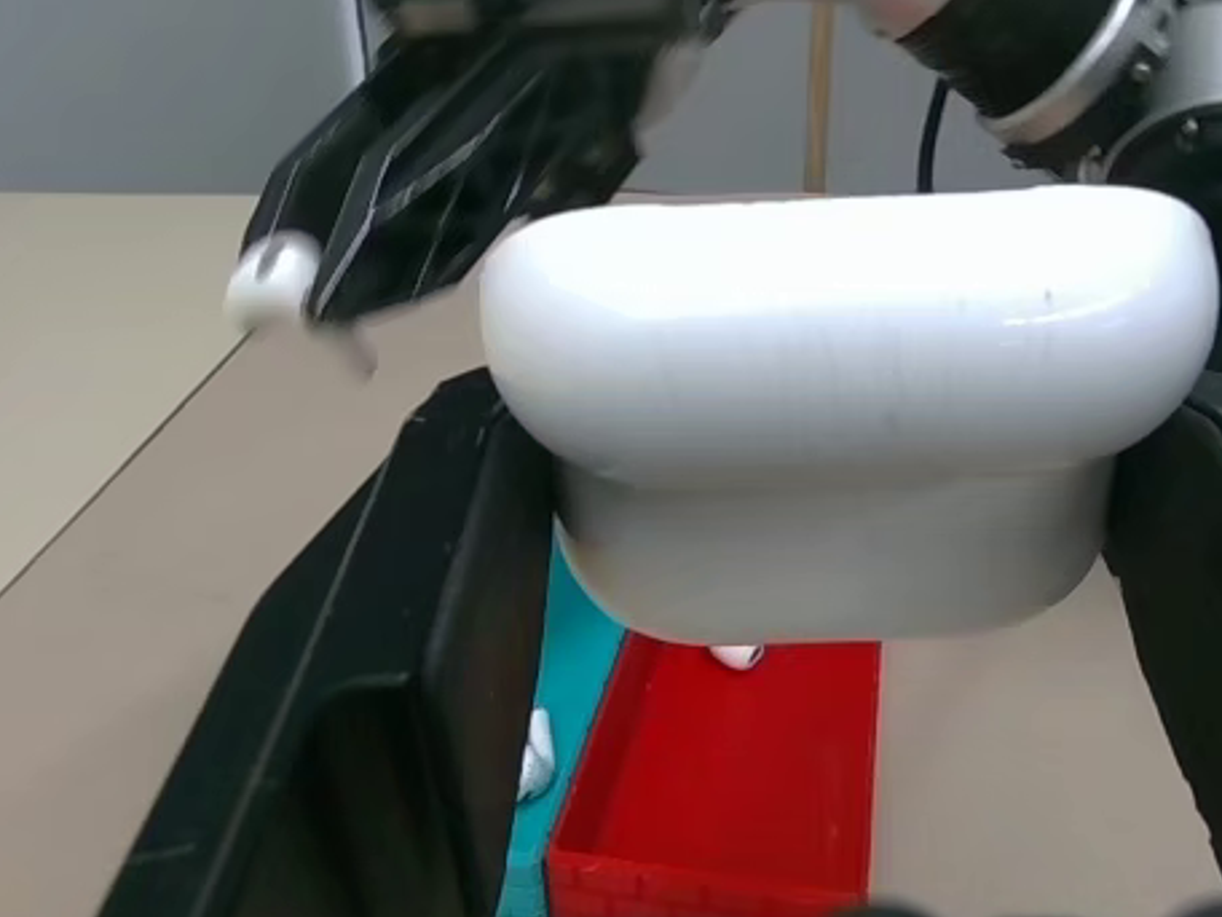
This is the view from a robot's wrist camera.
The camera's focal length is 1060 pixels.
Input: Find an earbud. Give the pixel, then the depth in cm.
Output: (272, 282), 15.5 cm
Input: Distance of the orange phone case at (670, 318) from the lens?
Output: This photo doesn't show any orange phone case.
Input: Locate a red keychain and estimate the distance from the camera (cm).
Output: I don't see the red keychain anywhere in the frame.
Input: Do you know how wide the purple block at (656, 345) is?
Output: I can't spot any purple block.
